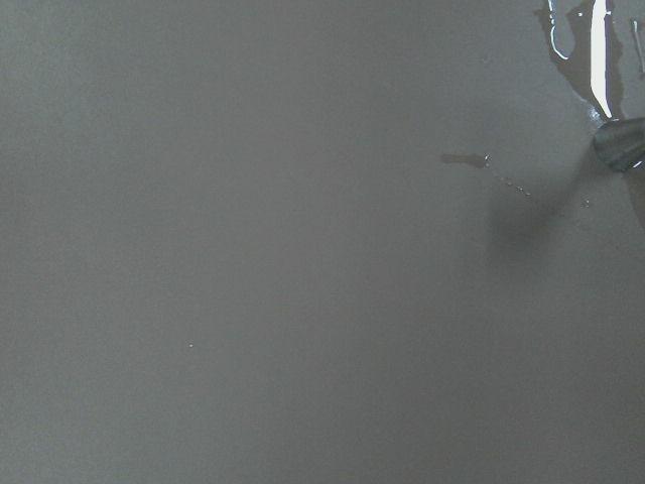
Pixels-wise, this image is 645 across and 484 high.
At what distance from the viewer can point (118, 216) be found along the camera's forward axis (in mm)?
347

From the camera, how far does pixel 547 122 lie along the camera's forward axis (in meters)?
0.38

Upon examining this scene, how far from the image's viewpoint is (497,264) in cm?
36.2

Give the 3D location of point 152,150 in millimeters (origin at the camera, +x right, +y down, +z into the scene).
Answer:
(-129, -71, 355)

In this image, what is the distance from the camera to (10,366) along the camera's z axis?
33.1 cm

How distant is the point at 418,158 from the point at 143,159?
0.692ft

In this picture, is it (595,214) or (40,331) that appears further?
(595,214)

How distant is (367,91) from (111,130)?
0.653 feet

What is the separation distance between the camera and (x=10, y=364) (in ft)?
1.08

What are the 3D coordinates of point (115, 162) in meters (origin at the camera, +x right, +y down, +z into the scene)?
(-0.156, -0.061, 0.352)

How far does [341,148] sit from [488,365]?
200mm

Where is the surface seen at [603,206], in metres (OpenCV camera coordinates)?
(0.223, -0.031, 0.373)

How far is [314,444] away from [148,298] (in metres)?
0.16

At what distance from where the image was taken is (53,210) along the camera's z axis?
0.34 metres

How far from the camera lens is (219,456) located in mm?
333

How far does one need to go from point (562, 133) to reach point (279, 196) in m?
0.23

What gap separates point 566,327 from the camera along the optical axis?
361 millimetres

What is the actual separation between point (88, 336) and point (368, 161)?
24.4 cm

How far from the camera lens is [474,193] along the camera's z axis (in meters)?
0.37

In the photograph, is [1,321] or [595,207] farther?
[595,207]

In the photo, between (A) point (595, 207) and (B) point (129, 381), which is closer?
(B) point (129, 381)
